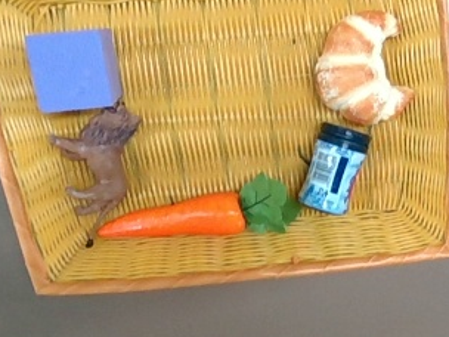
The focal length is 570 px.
Q1. Which has the shorter real-world length, the purple cube near (76, 74) or the yellow basket near (220, 19)?
A1. the purple cube

Q2. Moving the purple cube near (76, 74) horizontally to reach the carrot: right or left?
A2. right

Q3. Along the horizontal axis of the image, is the purple cube near (76, 74) left or right of the croissant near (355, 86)?
A3. left

